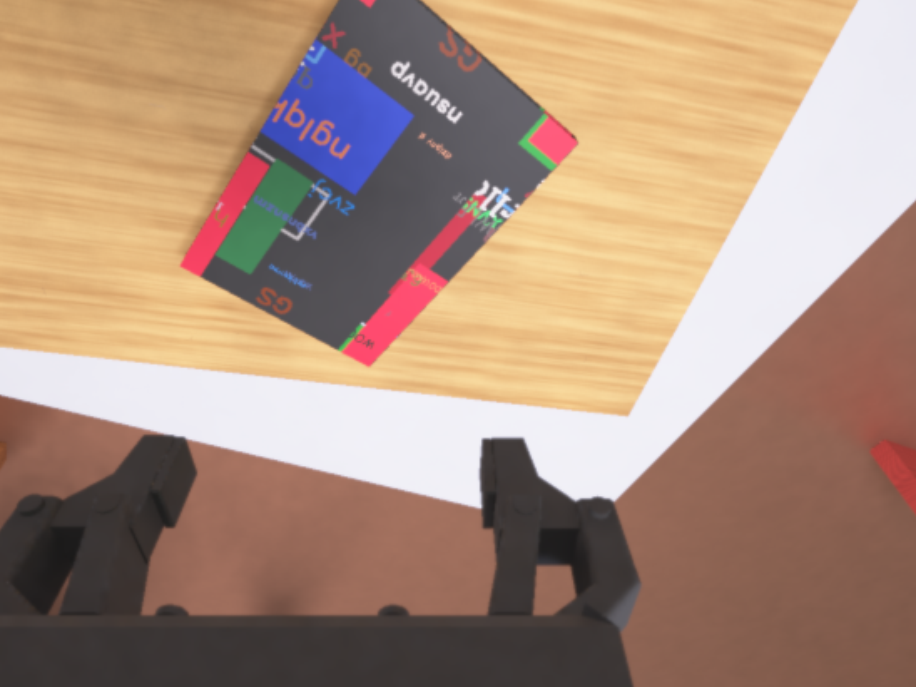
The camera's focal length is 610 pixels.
please estimate depth for the book at (375, 173)
Answer in mm. Reply in plain English.
I'd say 297 millimetres.
Robot, how far are your fingertips from pixel (579, 61)? Answer in mm. Reply in plain English.
Approximately 224 millimetres.
What is the depth gap between the gripper fingertips and pixel (44, 194), along the approach direction only? Answer in mm. Reply in plain English.
Close to 196 millimetres.
Estimate the camera's range to pixel (707, 181). Answer in mm. Reply in plain English.
Around 319 millimetres.
